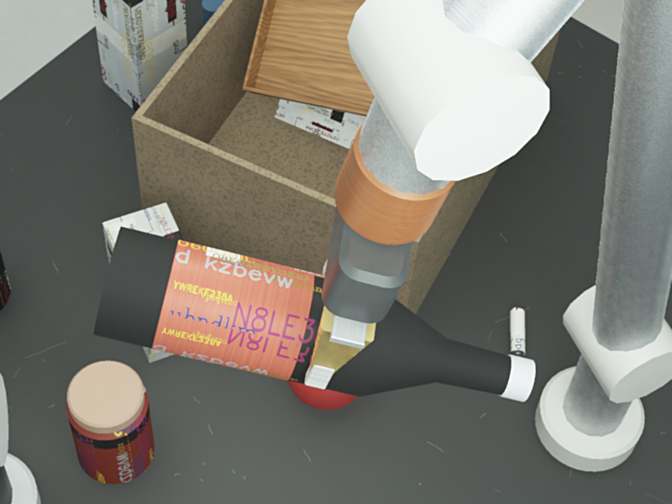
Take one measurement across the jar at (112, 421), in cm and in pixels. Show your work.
Actual size ≈ 6.9 cm
Edge pixels: (71, 432), (149, 412)
Size in pixels = √((149 − 71)² + (432 − 412)²) = 81 px
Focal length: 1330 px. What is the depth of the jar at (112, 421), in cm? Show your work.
Depth = focal length × actual size / size in pixels = 1330 × 6.9 / 81 = 113.3 cm
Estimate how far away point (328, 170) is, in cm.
144.9
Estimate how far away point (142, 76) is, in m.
1.430
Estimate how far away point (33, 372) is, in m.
1.293
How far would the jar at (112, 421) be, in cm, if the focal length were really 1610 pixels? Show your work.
Depth = focal length × actual size / size in pixels = 1610 × 6.9 / 81 = 137.1 cm
